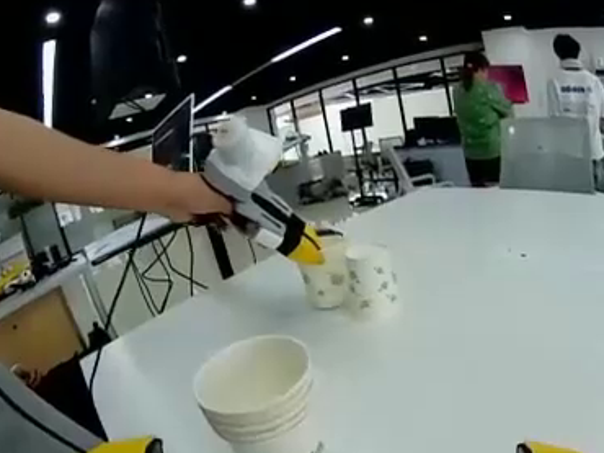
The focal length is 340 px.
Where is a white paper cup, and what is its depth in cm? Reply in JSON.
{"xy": [373, 300], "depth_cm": 41.3}
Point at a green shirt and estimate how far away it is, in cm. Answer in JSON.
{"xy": [482, 105], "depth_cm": 186.4}
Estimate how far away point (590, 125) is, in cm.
110.6
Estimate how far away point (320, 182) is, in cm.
515.5
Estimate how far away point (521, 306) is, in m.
0.386
